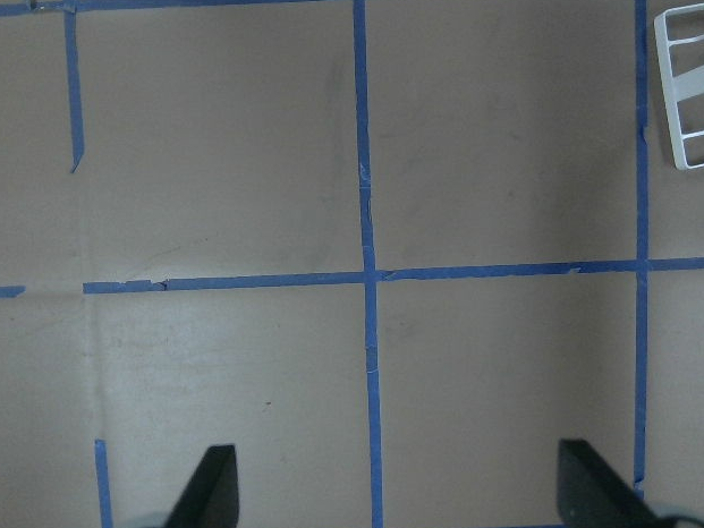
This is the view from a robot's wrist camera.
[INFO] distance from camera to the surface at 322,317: 0.46 m.
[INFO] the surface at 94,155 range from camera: 0.45 m.
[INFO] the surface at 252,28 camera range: 0.44 m.
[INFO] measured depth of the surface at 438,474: 0.47 m.
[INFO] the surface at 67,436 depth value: 0.47 m.
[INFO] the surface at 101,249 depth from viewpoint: 0.46 m.
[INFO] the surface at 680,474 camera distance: 0.47 m.
